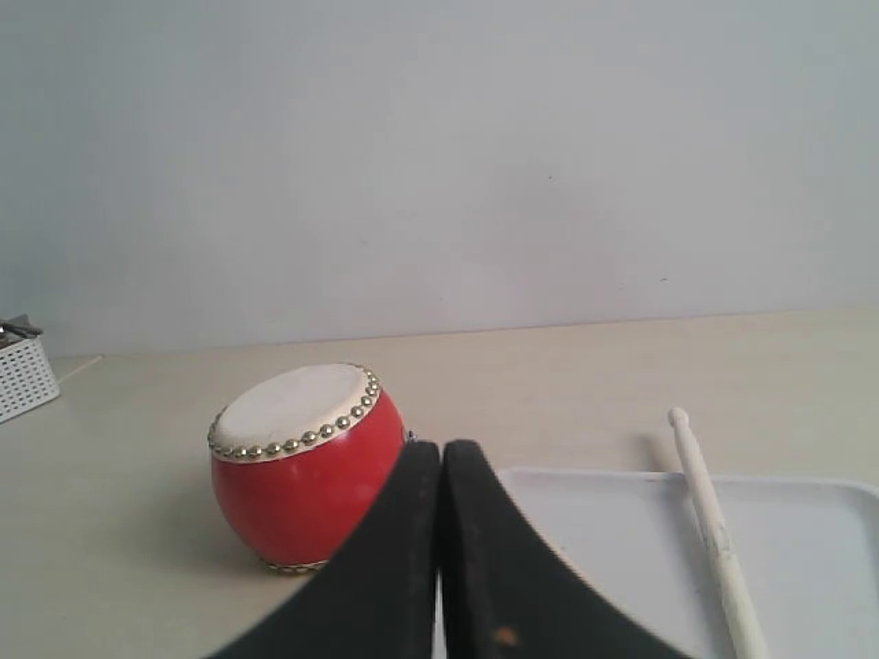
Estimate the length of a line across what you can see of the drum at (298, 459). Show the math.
True size ≈ 12.4 cm
Edges: (231, 528), (378, 380)
Apparent size = √((378 - 231)² + (528 - 380)²) = 209 px
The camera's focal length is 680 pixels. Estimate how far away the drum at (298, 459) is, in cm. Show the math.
Depth = focal length × true size / apparent size = 680 × 12.4 / 209 = 40.3 cm
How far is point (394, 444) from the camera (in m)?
0.43
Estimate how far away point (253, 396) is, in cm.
47.1
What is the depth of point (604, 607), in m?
0.07
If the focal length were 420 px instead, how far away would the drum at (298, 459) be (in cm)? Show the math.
Depth = focal length × true size / apparent size = 420 × 12.4 / 209 = 24.9 cm
